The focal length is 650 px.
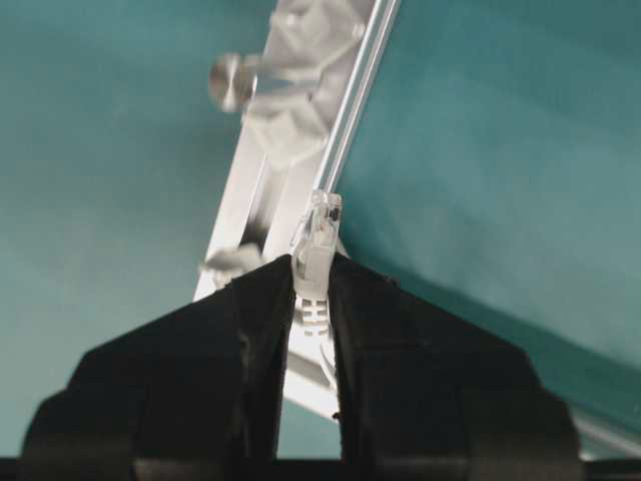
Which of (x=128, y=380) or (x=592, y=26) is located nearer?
(x=128, y=380)

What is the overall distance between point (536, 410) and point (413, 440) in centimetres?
1.5

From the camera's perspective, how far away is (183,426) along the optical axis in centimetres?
7.1

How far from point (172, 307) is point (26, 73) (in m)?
0.113

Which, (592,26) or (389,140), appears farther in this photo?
(389,140)

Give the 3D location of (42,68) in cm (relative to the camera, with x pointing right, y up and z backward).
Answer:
(-11.1, 7.3, -26.4)

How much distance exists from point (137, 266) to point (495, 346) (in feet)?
0.681

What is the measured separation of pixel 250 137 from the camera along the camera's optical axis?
0.667ft

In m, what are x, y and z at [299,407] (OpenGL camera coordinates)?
(-0.007, -0.063, -0.262)

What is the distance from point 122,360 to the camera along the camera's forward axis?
0.271ft

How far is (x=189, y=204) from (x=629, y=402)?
17.3cm

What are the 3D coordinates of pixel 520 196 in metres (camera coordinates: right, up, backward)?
(0.067, 0.017, -0.212)

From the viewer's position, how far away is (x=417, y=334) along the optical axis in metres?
0.095

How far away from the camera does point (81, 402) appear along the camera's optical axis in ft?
0.239

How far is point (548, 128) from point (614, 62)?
0.086 ft

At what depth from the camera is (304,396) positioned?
226 millimetres

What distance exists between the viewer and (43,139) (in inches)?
10.72

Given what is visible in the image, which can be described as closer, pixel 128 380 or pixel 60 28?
pixel 128 380

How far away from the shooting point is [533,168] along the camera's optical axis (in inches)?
8.22

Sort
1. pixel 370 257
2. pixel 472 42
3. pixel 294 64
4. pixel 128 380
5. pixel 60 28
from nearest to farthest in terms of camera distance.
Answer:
pixel 128 380
pixel 294 64
pixel 472 42
pixel 370 257
pixel 60 28

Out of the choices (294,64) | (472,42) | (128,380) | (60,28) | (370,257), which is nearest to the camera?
(128,380)

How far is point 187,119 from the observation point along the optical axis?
0.247m

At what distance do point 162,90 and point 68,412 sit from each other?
0.195 m
